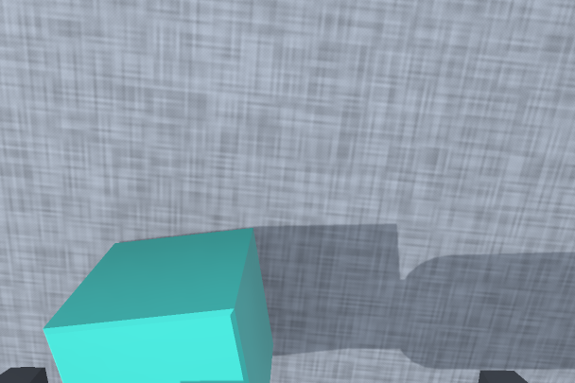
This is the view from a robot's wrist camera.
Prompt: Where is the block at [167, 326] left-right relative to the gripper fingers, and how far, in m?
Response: Left 0.016 metres.

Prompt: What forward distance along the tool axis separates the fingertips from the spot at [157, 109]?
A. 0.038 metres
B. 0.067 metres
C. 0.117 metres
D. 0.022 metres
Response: D

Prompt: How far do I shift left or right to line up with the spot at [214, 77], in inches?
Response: Left 0.5 inches.

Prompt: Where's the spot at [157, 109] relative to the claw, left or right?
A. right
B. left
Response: B

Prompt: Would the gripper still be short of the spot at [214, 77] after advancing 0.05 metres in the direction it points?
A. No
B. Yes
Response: A

